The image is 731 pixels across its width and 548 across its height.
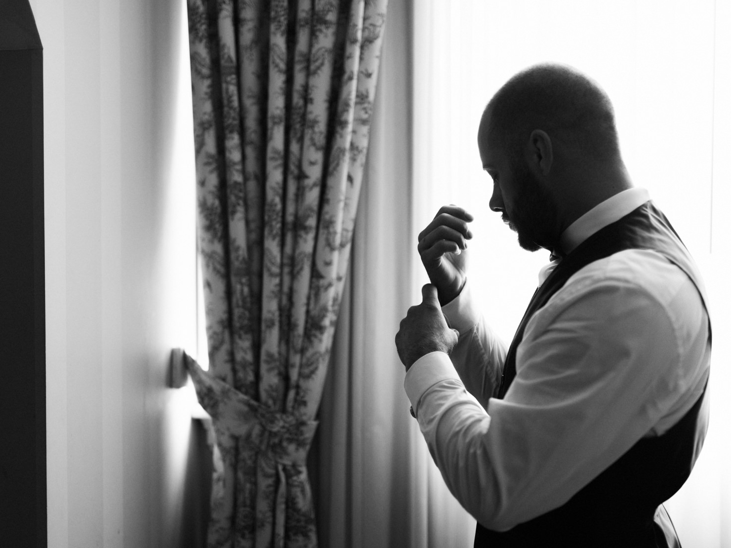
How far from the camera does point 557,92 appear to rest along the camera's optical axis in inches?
43.9

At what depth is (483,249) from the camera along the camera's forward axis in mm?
2135

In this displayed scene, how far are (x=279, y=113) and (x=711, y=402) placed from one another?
156 centimetres

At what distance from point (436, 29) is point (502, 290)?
838 millimetres

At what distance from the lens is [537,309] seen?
3.69ft

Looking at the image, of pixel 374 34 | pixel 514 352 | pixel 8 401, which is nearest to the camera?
pixel 514 352

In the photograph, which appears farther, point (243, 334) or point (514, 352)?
point (243, 334)

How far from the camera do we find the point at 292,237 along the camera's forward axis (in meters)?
2.09

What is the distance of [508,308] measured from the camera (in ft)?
6.92

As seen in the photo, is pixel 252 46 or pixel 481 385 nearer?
pixel 481 385

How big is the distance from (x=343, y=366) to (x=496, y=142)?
1.17m

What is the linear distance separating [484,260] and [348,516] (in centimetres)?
94

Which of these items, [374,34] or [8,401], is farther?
[374,34]

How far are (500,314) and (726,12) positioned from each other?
1112 mm

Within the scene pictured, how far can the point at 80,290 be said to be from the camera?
1.55m

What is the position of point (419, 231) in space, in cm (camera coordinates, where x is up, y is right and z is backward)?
(14, 17, -219)

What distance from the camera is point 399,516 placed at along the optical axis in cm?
220

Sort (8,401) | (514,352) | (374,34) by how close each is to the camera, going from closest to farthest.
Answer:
(514,352) → (8,401) → (374,34)

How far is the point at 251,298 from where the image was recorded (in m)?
2.12

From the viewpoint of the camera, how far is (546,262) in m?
2.07

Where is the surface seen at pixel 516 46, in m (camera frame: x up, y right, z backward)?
(0.70, 0.46, -2.11)

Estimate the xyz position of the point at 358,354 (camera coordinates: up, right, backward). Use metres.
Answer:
(-0.26, -0.02, -2.17)

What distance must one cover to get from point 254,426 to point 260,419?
0.03 m
